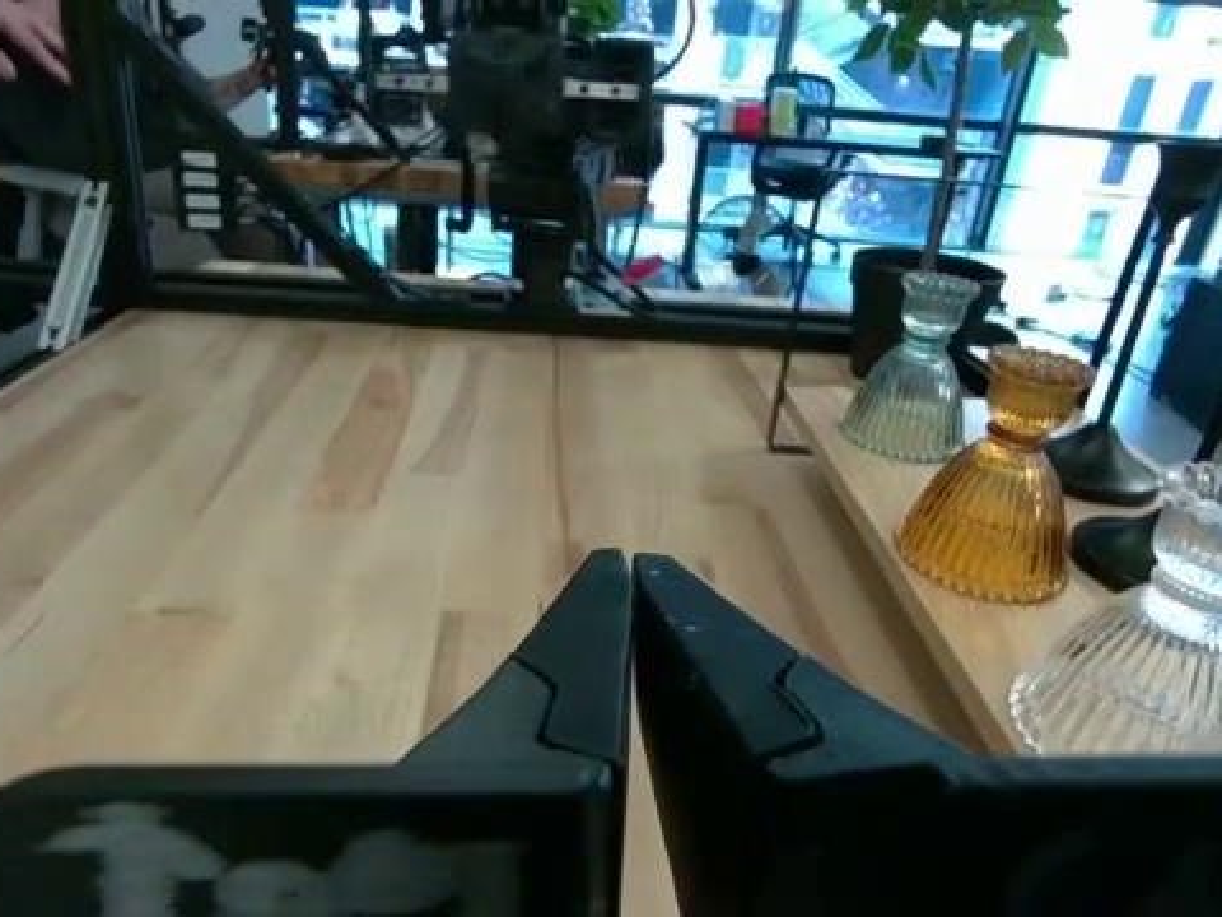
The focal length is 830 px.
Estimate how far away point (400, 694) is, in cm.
32.7
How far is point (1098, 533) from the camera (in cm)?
37.2
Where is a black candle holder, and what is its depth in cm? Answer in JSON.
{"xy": [1108, 475], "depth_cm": 43.2}
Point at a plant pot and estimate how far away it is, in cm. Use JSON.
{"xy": [882, 266], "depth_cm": 68.4}
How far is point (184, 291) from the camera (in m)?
0.739
